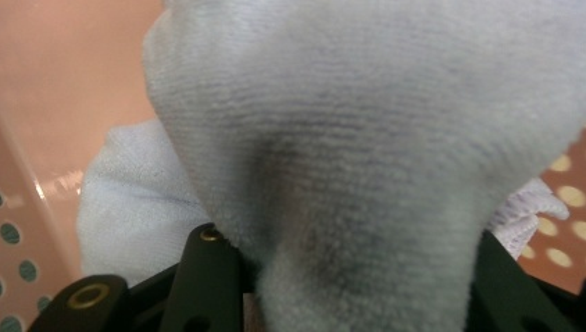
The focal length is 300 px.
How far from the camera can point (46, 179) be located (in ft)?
0.439

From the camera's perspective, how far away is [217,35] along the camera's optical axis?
73 millimetres

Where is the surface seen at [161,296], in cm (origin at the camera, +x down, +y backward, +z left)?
(3.2, -7.3, 3.2)

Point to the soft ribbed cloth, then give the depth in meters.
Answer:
(360, 138), 0.057 meters

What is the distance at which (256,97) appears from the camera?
2.59 inches

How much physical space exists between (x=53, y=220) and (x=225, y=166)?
0.111 metres

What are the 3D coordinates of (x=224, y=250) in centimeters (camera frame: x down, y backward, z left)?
(2.2, -7.8, 1.8)

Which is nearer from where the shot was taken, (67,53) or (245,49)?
(245,49)

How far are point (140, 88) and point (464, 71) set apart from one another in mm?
136

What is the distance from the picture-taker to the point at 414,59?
0.191 ft

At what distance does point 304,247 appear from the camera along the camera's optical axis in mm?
64

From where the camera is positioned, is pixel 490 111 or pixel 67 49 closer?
pixel 490 111

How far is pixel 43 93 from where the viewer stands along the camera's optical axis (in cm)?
13.4

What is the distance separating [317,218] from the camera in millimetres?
60

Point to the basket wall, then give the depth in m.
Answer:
[54,103], 0.135 m

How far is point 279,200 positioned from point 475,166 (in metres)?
0.039

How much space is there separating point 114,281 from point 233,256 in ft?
0.087

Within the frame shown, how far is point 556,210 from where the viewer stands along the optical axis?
10.1cm

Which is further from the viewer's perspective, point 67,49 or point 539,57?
point 67,49
